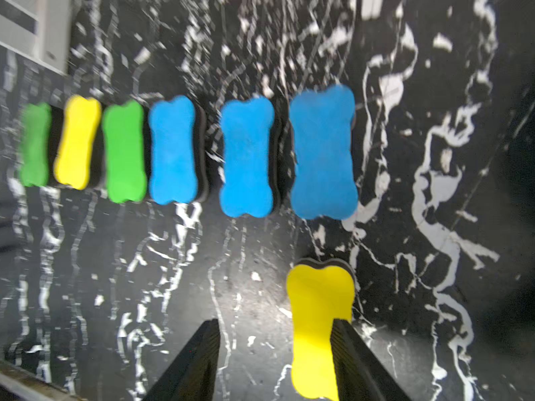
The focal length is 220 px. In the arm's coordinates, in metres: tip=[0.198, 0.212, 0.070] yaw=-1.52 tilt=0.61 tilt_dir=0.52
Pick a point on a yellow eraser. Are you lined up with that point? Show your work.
Yellow eraser: at (81, 109)
Where the gripper would land, going straight down: (297, 299)
Gap right in the image ≈ -0.188 m
Gap up in the image ≈ 0.131 m
Image right, in the arm's axes = (cos(yaw), sin(yaw)) = (cos(-1.52), sin(-1.52)) = (0.051, -0.999)
Image up, in the arm's axes = (-sin(yaw), cos(yaw)) = (0.999, 0.051)
Move = gap right × image right + gap up × image up = -0.188 × (0.051, -0.999) + 0.131 × (0.999, 0.051) = (0.121, 0.194) m
New position = tip + move = (0.198, 0.212) + (0.121, 0.194) = (0.319, 0.406) m
Length of the move = √(0.121² + 0.194²) = 0.229 m
Lined up (within 0.02 m)? 0.229 ≥ 0.02, so no
